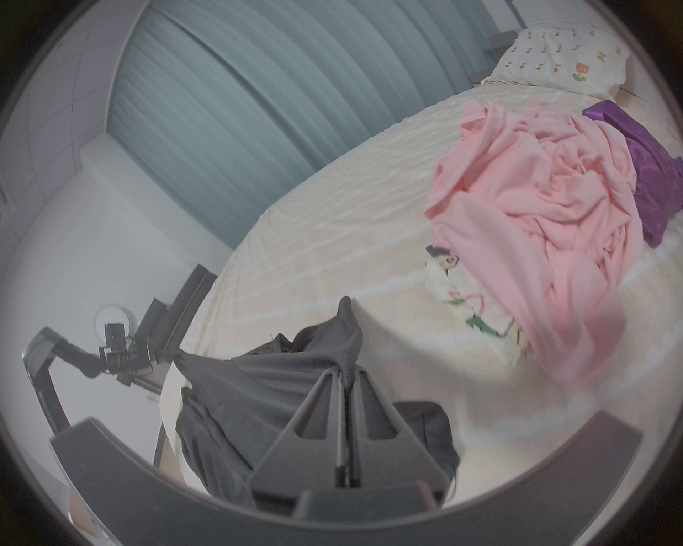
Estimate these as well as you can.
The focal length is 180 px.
> Estimate how far from the lens point [242, 214] is. Use a full sentence.
The z-distance from the camera to point [242, 214] is 1.82 m.
> how about point [412, 249], is it farther than 0.29 m from the camera
Yes or no?
no
> What's the z-distance of point [310, 160] from the camera? Use a full sentence.
Relative to the camera, point [310, 160] sits at a depth of 1.28 m.
> What's the depth of point [257, 215] in this frame? Use a full sentence.
The camera depth at point [257, 215] is 1.82 m.
